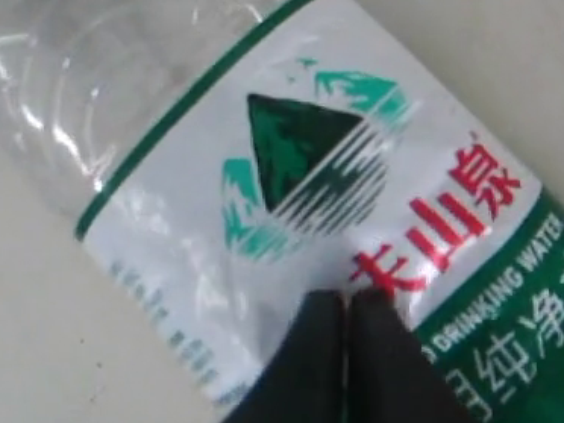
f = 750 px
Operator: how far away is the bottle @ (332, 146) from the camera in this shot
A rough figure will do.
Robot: About 13 cm
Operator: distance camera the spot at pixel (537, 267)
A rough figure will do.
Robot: About 12 cm
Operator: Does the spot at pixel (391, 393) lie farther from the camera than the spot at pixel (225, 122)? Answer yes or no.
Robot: No
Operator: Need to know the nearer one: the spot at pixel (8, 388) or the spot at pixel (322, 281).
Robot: The spot at pixel (322, 281)
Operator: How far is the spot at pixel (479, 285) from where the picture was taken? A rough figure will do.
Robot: About 12 cm
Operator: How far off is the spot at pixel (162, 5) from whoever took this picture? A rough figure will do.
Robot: About 16 cm
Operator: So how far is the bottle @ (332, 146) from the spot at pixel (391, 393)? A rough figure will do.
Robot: About 5 cm
